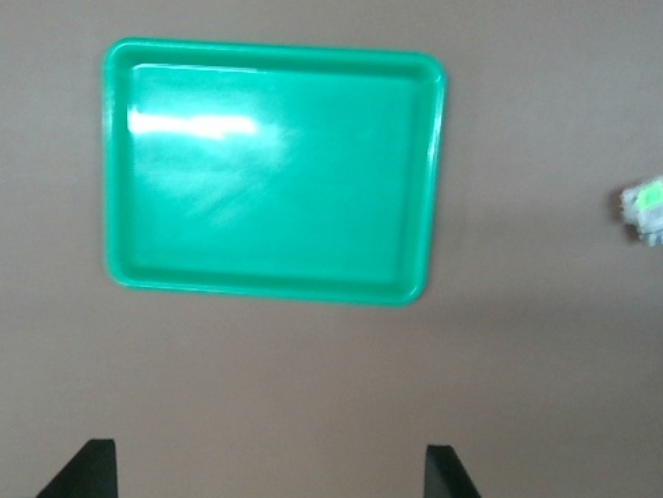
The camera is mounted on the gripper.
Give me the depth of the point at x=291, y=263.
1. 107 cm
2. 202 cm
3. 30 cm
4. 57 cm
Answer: 4
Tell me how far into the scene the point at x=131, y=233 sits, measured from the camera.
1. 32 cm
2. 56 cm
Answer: 2
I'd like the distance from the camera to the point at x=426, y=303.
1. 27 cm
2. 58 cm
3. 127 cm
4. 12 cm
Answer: 2
